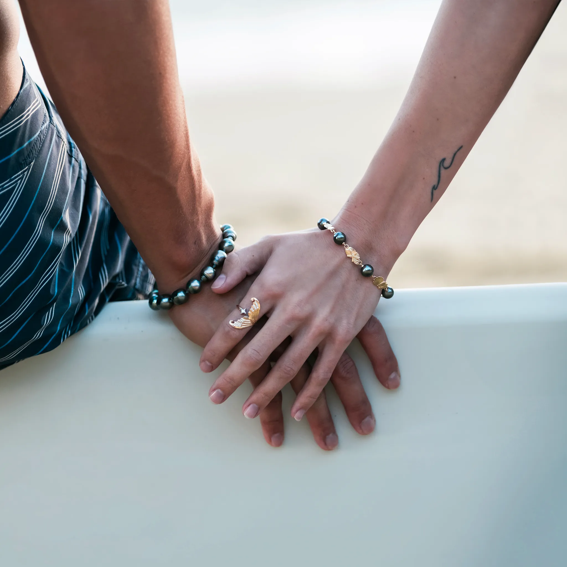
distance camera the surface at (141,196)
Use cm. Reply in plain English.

The surface at (141,196) sits about 54.1 centimeters away.

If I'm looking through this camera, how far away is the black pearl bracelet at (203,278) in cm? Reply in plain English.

Looks like 58.2 centimeters.

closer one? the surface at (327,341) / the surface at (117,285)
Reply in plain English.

It's the surface at (327,341).

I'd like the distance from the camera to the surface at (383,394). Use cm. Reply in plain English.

Around 63.0 centimeters.

